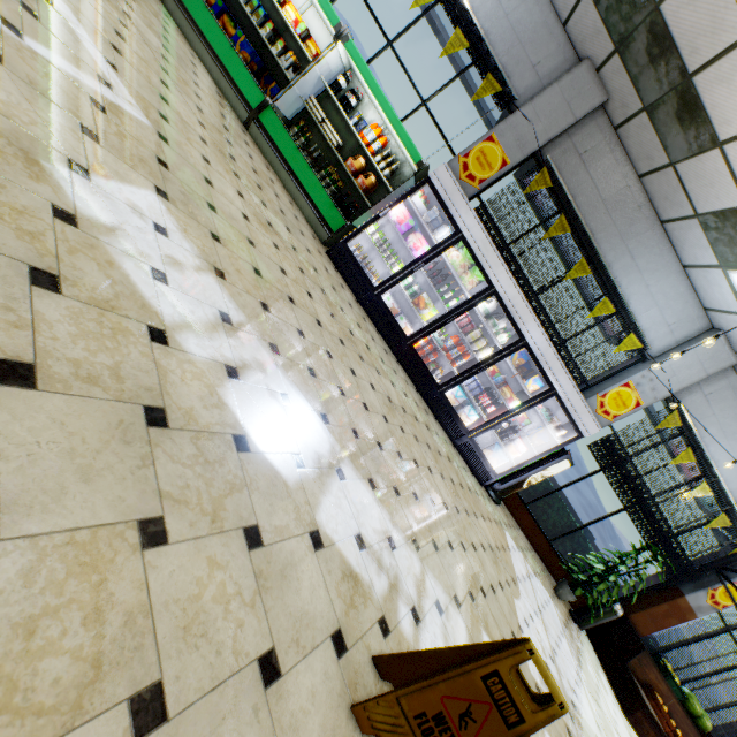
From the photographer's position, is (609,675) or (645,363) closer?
(645,363)

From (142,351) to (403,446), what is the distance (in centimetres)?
298

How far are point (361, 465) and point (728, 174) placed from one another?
5.97 metres

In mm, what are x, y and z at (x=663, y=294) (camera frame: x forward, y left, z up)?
(6707, -5376, 1352)

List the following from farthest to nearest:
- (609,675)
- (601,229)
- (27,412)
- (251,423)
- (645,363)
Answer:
(609,675) → (645,363) → (601,229) → (251,423) → (27,412)

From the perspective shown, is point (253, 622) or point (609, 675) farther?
point (609, 675)

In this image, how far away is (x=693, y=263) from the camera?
20.4 ft

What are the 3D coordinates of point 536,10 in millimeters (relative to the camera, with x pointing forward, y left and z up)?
(5863, -2666, 5689)

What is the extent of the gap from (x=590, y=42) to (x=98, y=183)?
281 inches

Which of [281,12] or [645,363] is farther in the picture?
[645,363]

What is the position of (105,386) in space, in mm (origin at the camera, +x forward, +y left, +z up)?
(1320, 943, -64)

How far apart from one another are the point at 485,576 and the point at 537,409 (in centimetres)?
348

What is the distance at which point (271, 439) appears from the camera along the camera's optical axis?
2.01 metres

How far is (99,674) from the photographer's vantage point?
2.93 feet

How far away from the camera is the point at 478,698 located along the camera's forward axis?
1413 mm

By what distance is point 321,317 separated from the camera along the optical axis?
402 cm

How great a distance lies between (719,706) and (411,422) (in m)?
11.3

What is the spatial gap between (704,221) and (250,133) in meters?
7.14

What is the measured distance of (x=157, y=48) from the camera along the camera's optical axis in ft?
13.6

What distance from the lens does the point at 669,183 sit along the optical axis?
5707 mm

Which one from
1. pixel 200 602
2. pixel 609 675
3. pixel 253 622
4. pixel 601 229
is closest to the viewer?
pixel 200 602

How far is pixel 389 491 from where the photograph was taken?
3.04 m

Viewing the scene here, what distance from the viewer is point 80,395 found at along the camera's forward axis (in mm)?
1223
